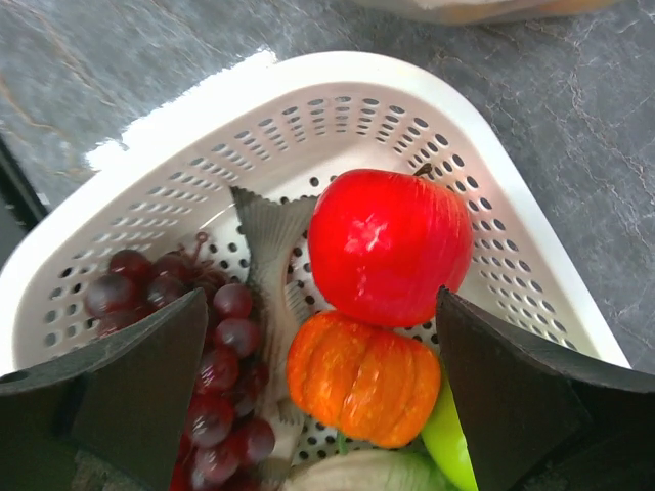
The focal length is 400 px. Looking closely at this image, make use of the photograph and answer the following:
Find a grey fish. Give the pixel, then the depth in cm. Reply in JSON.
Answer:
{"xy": [268, 256], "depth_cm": 23.2}

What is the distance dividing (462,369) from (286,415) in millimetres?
133

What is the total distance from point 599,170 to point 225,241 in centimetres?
23.2

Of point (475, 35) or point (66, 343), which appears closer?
point (66, 343)

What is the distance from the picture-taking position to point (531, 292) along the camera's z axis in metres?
0.187

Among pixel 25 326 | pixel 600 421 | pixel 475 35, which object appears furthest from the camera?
pixel 475 35

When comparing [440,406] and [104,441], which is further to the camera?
[440,406]

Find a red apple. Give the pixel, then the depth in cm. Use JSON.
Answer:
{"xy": [389, 246], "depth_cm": 16.8}

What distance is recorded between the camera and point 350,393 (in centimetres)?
17.5

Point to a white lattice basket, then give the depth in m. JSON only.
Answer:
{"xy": [338, 113], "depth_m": 0.182}

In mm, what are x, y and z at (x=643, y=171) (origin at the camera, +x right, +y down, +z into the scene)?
(193, -46, 241)

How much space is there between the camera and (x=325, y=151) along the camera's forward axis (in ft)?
0.757

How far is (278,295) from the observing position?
229mm

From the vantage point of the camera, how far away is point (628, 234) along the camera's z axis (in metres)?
0.248

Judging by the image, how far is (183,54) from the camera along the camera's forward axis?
23.2 centimetres

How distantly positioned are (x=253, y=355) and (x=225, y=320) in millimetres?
29

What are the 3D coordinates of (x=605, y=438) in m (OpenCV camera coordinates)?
(0.042, 0.029, 0.060)

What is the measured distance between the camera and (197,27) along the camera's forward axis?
229 millimetres

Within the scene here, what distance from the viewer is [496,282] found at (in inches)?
8.69

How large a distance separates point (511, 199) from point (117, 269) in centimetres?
18.1
